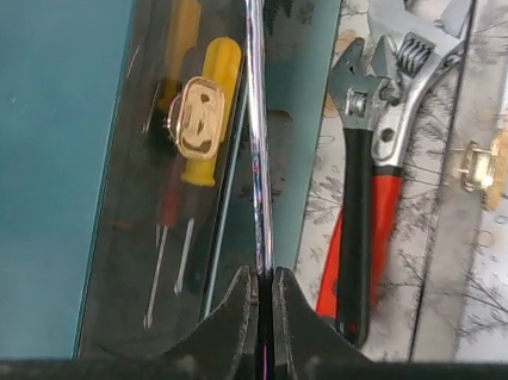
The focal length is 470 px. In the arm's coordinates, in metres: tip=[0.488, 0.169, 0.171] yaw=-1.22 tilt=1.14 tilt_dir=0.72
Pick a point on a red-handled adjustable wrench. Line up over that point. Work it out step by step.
Red-handled adjustable wrench: at (386, 215)
Where the gripper would land: (440, 280)
Offset right in the image ≈ -0.024 m
Offset up in the image ≈ 0.039 m
Image right, in the arm's axes = (cos(yaw), sin(yaw)) = (cos(-1.22), sin(-1.22)) = (0.344, -0.939)
Image up, in the arm's axes = (-sin(yaw), cos(yaw)) = (0.939, 0.344)
Move = offset right * image right + offset up * image up = -0.024 * (0.344, -0.939) + 0.039 * (0.939, 0.344) = (0.028, 0.036) m
Goal = tip + move = (0.488, 0.169) + (0.028, 0.036) = (0.516, 0.205) m
Distance to move = sqrt(0.028^2 + 0.036^2) = 0.046 m
Lined up before the move (within 0.02 m)? 0.046 >= 0.02, so no
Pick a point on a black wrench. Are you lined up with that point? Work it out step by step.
Black wrench: at (353, 182)
Where the gripper would land: (440, 280)
Offset right in the image ≈ -0.039 m
Offset up in the image ≈ 0.058 m
Image right, in the arm's axes = (cos(yaw), sin(yaw)) = (cos(-1.22), sin(-1.22)) = (0.344, -0.939)
Image up, in the arm's axes = (-sin(yaw), cos(yaw)) = (0.939, 0.344)
Move = offset right * image right + offset up * image up = -0.039 * (0.344, -0.939) + 0.058 * (0.939, 0.344) = (0.041, 0.057) m
Goal = tip + move = (0.488, 0.169) + (0.041, 0.057) = (0.529, 0.226) m
Distance to move = sqrt(0.041^2 + 0.057^2) = 0.070 m
Lined up (within 0.02 m)? 0.070 >= 0.02, so no
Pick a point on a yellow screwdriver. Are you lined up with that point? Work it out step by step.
Yellow screwdriver: at (224, 61)
Where the gripper would land: (440, 280)
Offset right in the image ≈ -0.074 m
Offset up in the image ≈ 0.117 m
Image right, in the arm's axes = (cos(yaw), sin(yaw)) = (cos(-1.22), sin(-1.22)) = (0.344, -0.939)
Image up, in the arm's axes = (-sin(yaw), cos(yaw)) = (0.939, 0.344)
Move = offset right * image right + offset up * image up = -0.074 * (0.344, -0.939) + 0.117 * (0.939, 0.344) = (0.084, 0.110) m
Goal = tip + move = (0.488, 0.169) + (0.084, 0.110) = (0.572, 0.279) m
Distance to move = sqrt(0.084^2 + 0.110^2) = 0.138 m
Lined up (within 0.02 m)? 0.138 >= 0.02, so no
